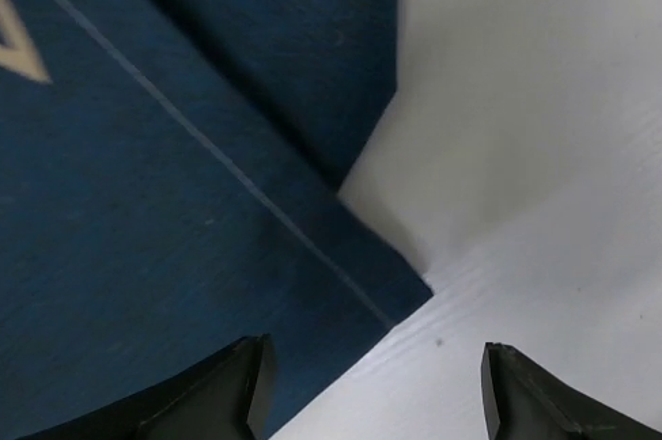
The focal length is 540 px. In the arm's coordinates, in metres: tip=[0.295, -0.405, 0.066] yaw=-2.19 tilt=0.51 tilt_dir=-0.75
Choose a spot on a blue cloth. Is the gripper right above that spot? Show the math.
Blue cloth: at (146, 227)
Spot straight below the gripper: (370, 301)
Error right in the image ≈ -0.070 m
Error up in the image ≈ 0.028 m
Image right, in the arm's axes = (cos(yaw), sin(yaw)) = (cos(-2.19), sin(-2.19)) = (-0.580, -0.814)
Image up, in the arm's axes = (-sin(yaw), cos(yaw)) = (0.814, -0.580)
Move = error right · image right + error up · image up = -0.070 · (-0.580, -0.814) + 0.028 · (0.814, -0.580) = (0.063, 0.041) m
New position = tip + move = (0.295, -0.405) + (0.063, 0.041) = (0.358, -0.364) m
Distance to move = √(0.063² + 0.041²) = 0.075 m
Lined up (within 0.02 m)? 0.075 ≥ 0.02, so no
